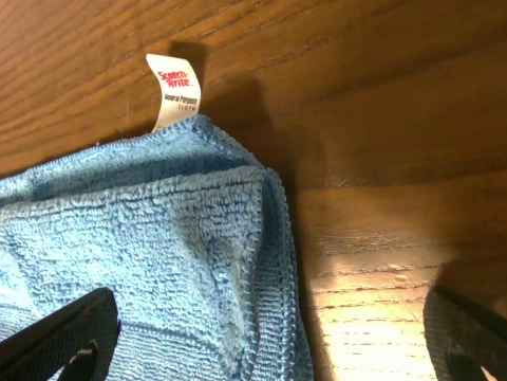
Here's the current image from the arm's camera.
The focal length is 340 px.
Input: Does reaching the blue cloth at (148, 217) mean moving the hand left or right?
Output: Left, I think.
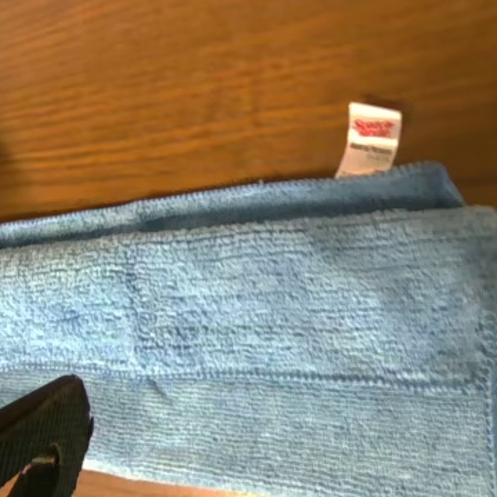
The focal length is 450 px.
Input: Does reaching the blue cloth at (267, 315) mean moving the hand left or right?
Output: Left, I think.
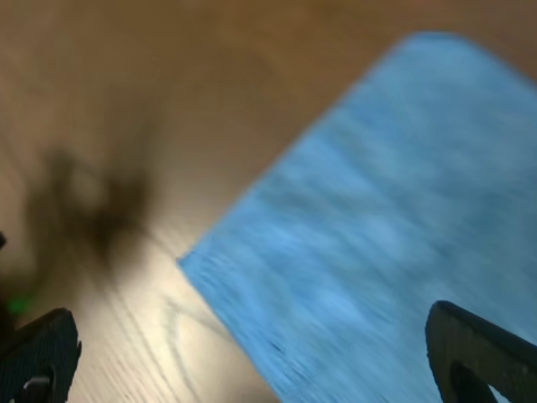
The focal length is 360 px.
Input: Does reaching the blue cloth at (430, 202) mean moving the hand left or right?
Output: Right, I think.
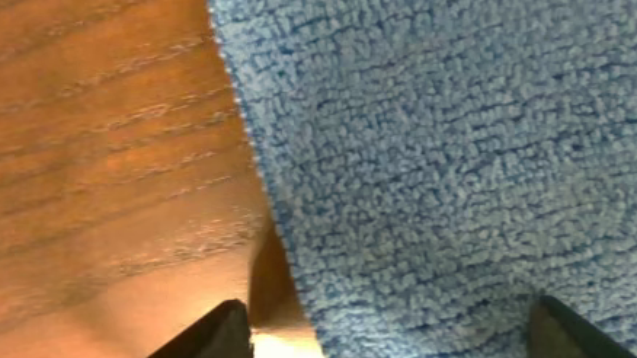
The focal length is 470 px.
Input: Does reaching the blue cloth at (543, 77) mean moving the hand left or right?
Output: Right, I think.
